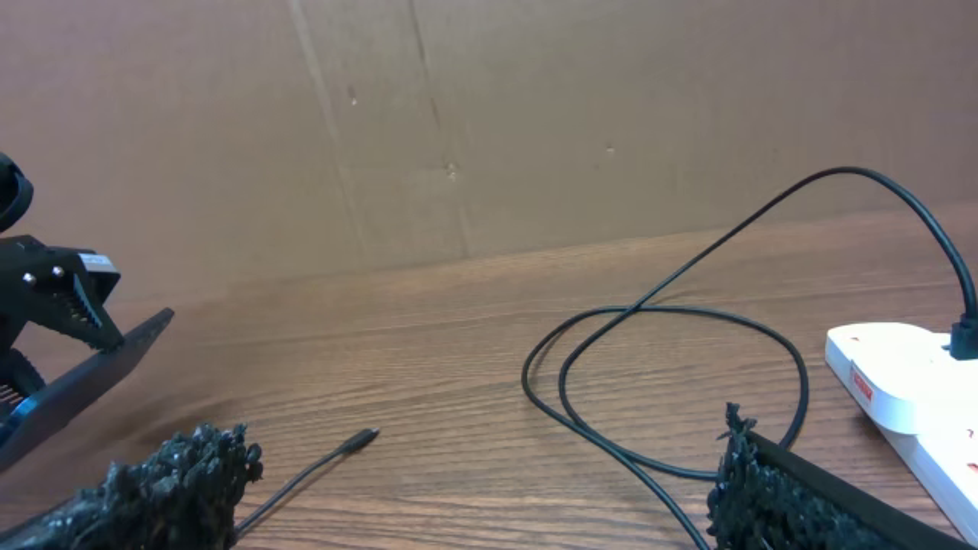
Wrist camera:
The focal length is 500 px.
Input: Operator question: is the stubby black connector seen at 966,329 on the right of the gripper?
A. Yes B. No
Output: A. Yes
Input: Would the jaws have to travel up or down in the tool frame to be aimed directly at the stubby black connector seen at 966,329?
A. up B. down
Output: B. down
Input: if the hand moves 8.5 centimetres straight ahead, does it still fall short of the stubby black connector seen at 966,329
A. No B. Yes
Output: B. Yes
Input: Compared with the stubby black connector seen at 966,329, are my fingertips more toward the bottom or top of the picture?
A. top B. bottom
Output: B. bottom
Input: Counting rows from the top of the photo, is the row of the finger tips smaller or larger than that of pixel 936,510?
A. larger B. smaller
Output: B. smaller
